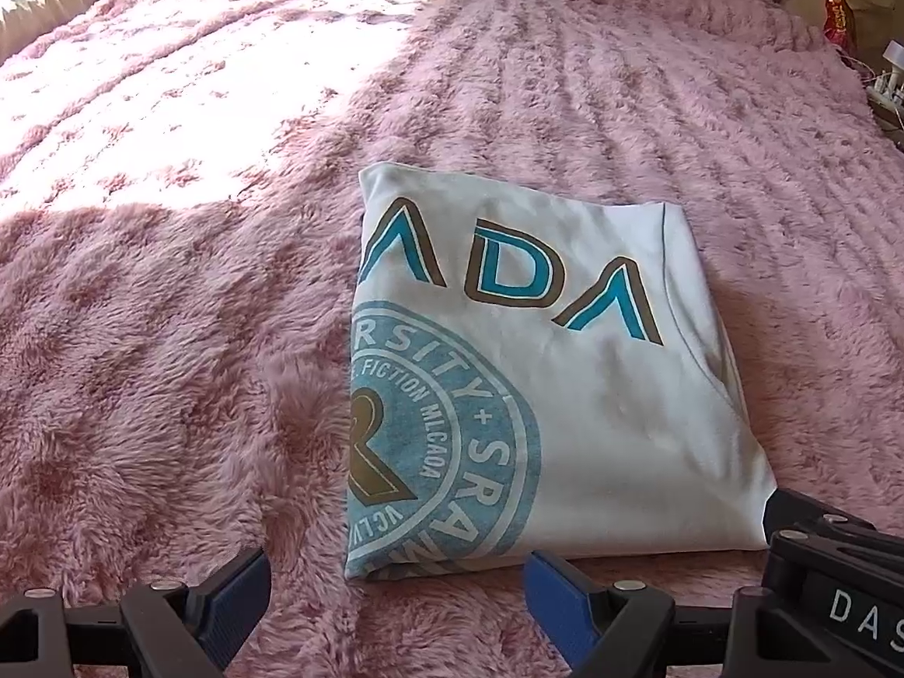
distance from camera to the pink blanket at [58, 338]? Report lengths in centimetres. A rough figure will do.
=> 36 centimetres.
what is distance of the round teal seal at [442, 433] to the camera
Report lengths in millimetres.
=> 318 millimetres.
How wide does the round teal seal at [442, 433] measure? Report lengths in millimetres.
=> 102 millimetres.
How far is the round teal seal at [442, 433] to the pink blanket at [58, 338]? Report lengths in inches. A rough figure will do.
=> 11 inches.
